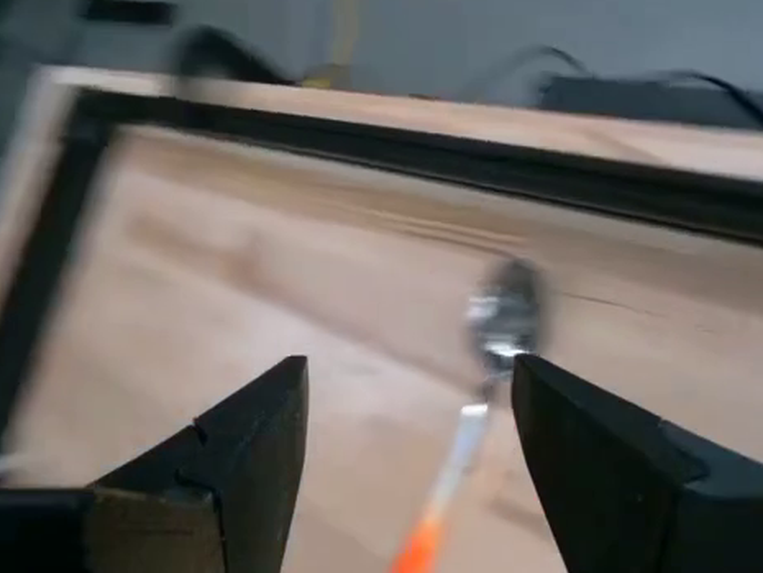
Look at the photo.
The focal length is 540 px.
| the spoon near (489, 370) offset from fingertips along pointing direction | 12.7 cm |
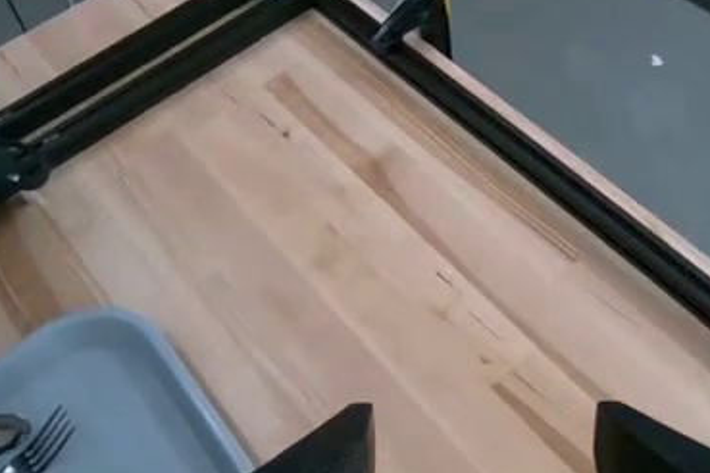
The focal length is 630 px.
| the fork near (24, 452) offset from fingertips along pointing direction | 27.1 cm |
